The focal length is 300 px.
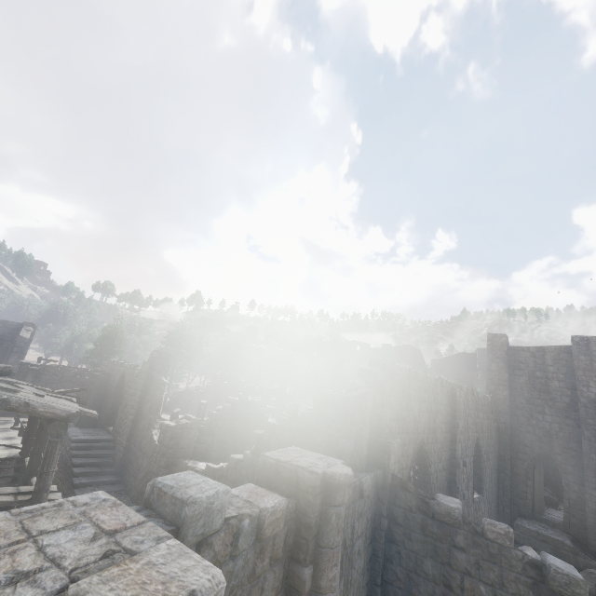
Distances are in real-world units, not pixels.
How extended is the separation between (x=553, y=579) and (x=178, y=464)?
13387 mm

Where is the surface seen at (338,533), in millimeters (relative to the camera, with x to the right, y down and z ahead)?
(710, 4124, 5227)

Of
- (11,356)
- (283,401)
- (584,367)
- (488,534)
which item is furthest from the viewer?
(283,401)

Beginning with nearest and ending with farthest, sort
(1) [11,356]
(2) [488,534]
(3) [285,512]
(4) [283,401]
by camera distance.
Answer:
(3) [285,512] → (2) [488,534] → (1) [11,356] → (4) [283,401]

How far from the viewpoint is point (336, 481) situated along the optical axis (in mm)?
5328

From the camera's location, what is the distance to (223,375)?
39000 millimetres

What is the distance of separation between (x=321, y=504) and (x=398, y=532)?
5.20 m

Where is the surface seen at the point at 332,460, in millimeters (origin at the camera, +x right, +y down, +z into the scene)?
(721, 3357, 6156)

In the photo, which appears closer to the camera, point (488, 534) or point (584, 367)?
point (488, 534)

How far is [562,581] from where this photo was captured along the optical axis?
266 inches

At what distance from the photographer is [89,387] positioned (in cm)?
2352

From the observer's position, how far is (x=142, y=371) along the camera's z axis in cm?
1939

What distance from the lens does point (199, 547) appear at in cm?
332

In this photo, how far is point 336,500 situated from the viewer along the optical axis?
534cm

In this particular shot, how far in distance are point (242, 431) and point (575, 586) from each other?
47.6 ft

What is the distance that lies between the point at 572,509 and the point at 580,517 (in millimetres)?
444

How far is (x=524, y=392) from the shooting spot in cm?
2156

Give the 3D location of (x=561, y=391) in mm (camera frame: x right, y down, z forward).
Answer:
(17905, 6370, 20281)

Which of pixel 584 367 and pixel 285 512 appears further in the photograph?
pixel 584 367

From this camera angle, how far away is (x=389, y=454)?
9.15 meters

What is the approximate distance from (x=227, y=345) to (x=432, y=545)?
56618mm

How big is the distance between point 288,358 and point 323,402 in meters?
49.9

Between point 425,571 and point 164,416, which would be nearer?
point 425,571
